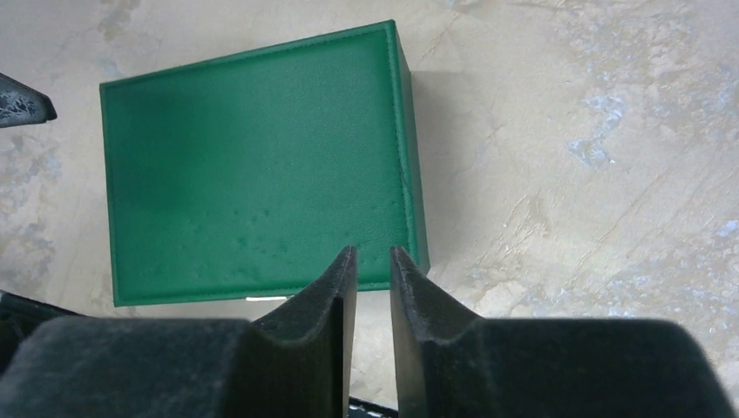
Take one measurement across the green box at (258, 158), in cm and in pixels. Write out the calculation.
Real size ≈ 16.7 cm
Edges: (248, 51), (272, 295)
Size in the image = sqrt((272 - 248)^2 + (295 - 51)^2) = 245 px
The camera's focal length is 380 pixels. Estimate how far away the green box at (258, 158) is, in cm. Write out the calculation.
Depth = focal length * real size / size in the image = 380 * 16.7 / 245 = 25.9 cm
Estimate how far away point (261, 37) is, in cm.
35.1
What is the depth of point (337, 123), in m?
0.244
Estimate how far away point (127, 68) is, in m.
0.381
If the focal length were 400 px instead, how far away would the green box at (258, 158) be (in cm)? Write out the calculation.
Depth = focal length * real size / size in the image = 400 * 16.7 / 245 = 27.3 cm
